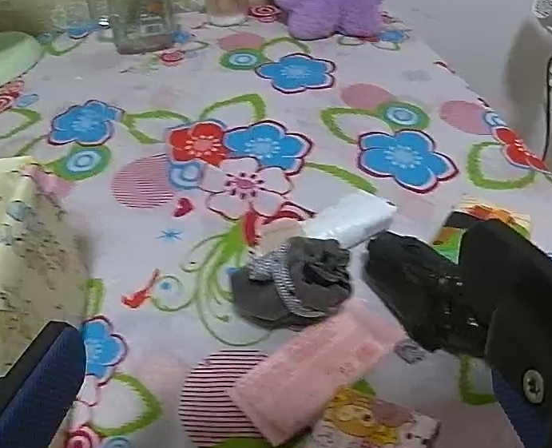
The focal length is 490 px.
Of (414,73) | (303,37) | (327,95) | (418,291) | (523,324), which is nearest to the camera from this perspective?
(523,324)

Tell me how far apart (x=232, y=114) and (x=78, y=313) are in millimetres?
242

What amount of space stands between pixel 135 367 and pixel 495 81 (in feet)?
2.76

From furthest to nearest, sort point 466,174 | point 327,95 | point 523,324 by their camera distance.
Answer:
point 327,95
point 466,174
point 523,324

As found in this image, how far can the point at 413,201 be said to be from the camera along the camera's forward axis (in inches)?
13.55

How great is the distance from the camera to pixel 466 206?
1.117 feet

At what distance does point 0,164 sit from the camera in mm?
220

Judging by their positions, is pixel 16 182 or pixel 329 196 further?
pixel 329 196

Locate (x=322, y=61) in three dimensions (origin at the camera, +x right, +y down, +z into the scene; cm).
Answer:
(5.1, -17.8, 51.9)

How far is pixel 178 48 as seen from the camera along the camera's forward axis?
1.804 feet

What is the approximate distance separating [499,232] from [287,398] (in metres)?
0.17

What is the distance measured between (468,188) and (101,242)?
270 mm

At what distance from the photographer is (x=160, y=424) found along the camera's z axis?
22.5cm

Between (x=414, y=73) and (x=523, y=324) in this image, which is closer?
(x=523, y=324)

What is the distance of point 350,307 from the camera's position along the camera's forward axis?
27.2 centimetres

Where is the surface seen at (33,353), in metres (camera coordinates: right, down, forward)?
(-0.052, 0.029, 0.095)

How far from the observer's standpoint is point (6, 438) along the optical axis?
0.245 feet

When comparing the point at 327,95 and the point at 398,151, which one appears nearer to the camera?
the point at 398,151

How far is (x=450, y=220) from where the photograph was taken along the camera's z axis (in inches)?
11.74

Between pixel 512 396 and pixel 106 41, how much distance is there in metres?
0.63

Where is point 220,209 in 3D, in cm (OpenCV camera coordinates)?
(-3.8, -1.0, 34.0)

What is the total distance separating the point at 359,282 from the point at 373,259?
0.02 m

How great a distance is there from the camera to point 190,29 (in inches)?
23.53
